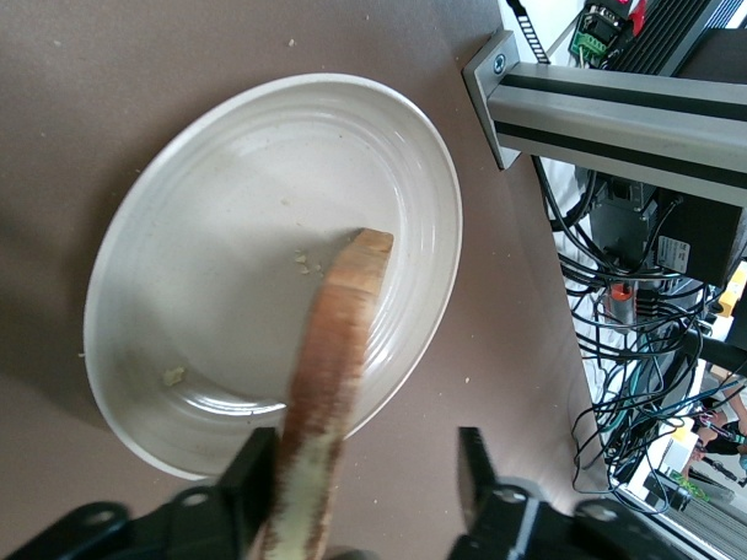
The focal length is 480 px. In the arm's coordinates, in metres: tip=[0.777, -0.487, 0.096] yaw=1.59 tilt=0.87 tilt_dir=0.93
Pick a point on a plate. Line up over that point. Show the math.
Plate: pixel (222, 240)
Going straight down, the gripper lands at: (231, 322)
Error right in the image ~ 0.006 m
Error up in the image ~ 0.042 m
Image right, in the arm's axes = (cos(yaw), sin(yaw)) = (cos(1.59), sin(1.59)) = (-0.019, 1.000)
Image up, in the arm's axes = (-sin(yaw), cos(yaw)) = (-1.000, -0.019)
Move = error right * image right + error up * image up = 0.006 * (-0.019, 1.000) + 0.042 * (-1.000, -0.019) = (-0.042, 0.005) m
Goal = tip + move = (0.777, -0.487) + (-0.042, 0.005) = (0.735, -0.482) m
Length of the move = sqrt((-0.042)**2 + 0.005**2) = 0.042 m
Already lined up (within 0.02 m)? 0.042 >= 0.02, so no
